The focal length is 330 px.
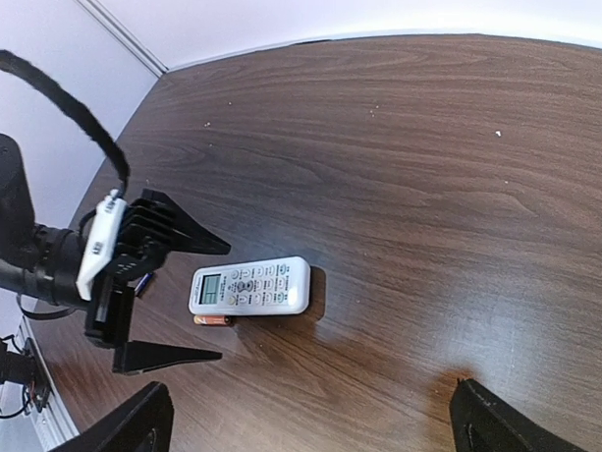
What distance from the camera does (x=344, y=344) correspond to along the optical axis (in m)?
0.253

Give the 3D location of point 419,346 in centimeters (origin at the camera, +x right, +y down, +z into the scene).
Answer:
(8.7, 8.9, 22.4)

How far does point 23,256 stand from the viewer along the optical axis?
0.550ft

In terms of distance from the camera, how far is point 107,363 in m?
0.382

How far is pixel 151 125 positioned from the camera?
62.2 centimetres

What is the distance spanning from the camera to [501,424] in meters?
0.064

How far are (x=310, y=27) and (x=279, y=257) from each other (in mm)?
401

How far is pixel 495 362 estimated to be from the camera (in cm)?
19.2

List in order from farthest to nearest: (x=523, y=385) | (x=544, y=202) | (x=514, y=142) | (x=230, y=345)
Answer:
(x=230, y=345)
(x=514, y=142)
(x=544, y=202)
(x=523, y=385)

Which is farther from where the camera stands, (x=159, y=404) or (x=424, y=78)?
(x=424, y=78)

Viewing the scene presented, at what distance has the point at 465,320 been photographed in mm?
216

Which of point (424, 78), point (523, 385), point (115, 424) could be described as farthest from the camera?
point (424, 78)

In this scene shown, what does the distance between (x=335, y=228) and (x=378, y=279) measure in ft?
0.217

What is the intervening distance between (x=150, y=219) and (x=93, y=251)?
0.040 metres

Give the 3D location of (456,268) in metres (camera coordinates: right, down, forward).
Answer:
(0.119, 0.033, 0.236)

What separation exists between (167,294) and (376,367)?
0.262 m

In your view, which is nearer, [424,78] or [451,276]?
[451,276]

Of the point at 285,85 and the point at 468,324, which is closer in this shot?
the point at 468,324

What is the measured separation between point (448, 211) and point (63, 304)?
1.007 ft

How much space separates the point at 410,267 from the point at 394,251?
2.1cm

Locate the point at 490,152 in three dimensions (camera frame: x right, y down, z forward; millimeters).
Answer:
(169, -66, 260)

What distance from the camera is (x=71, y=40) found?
23.39 inches

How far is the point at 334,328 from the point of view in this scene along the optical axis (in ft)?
0.862
